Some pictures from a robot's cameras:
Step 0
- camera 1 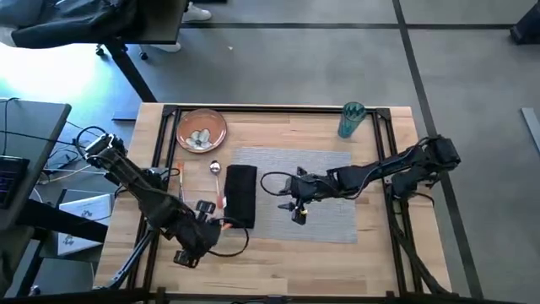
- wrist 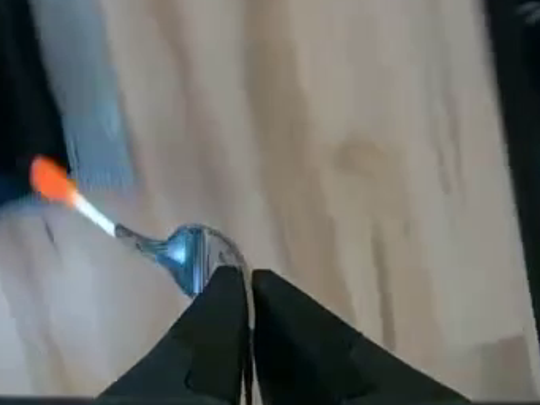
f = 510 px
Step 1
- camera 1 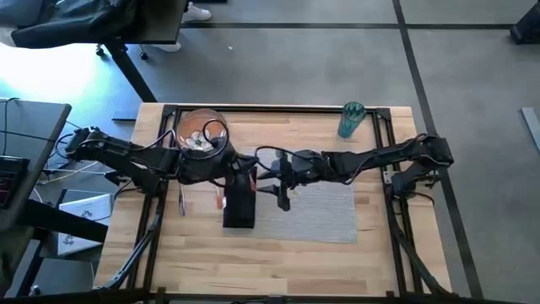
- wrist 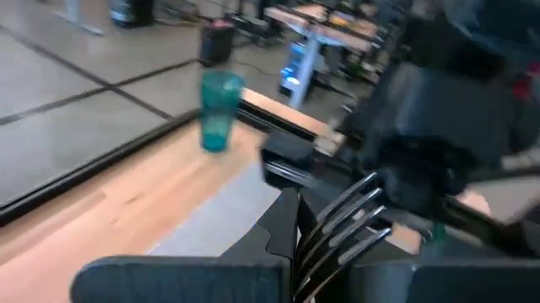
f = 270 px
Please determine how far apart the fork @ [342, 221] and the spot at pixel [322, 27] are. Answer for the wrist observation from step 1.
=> 188.5 cm
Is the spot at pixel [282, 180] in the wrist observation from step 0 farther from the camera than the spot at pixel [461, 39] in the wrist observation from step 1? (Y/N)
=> Y
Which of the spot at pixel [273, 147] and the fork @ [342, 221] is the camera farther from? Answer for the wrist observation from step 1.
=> the spot at pixel [273, 147]
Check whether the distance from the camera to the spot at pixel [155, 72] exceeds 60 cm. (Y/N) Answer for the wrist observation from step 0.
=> N
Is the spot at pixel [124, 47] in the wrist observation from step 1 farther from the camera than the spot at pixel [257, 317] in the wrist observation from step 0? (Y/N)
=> Y
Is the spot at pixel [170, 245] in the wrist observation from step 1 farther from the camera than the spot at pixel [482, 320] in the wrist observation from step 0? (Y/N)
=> Y
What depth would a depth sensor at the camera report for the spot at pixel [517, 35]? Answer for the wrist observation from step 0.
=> 28.1 cm
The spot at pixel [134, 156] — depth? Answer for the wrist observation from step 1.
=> 53.7 cm
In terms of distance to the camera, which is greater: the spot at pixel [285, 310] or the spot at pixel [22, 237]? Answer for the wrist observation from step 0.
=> the spot at pixel [22, 237]
